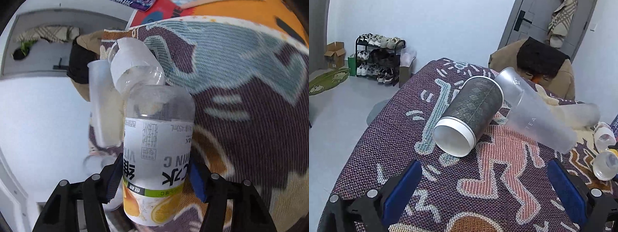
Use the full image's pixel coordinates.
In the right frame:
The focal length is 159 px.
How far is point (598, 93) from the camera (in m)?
1.18
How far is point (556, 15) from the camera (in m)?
1.28
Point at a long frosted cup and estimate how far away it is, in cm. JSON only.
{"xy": [535, 118], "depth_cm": 29.6}
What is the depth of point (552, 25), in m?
1.35
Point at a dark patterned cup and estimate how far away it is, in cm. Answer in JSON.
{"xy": [469, 116], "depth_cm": 22.5}
